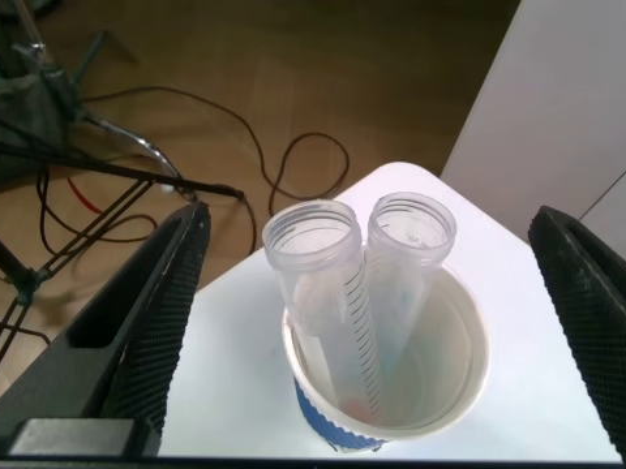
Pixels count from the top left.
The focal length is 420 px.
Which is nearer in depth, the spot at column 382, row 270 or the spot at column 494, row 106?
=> the spot at column 382, row 270
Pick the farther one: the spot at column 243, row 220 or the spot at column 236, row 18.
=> the spot at column 236, row 18
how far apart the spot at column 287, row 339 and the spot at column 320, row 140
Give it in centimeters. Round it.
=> about 134 centimetres
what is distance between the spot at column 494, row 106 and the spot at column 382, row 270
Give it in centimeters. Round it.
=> about 87 centimetres
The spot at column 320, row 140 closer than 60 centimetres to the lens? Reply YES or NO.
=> NO
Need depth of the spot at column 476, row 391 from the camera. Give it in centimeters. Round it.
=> about 14 centimetres
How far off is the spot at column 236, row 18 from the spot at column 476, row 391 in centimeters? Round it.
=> about 203 centimetres
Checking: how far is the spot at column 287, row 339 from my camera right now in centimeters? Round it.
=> about 15 centimetres
